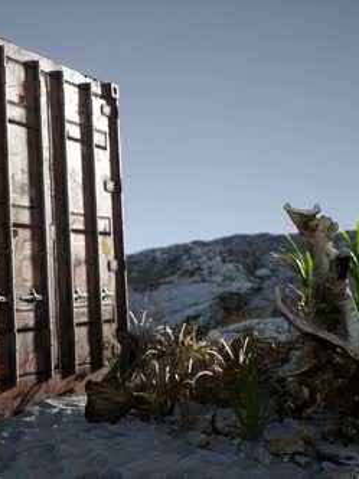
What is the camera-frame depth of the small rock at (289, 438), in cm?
531.6
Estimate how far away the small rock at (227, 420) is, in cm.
557.8
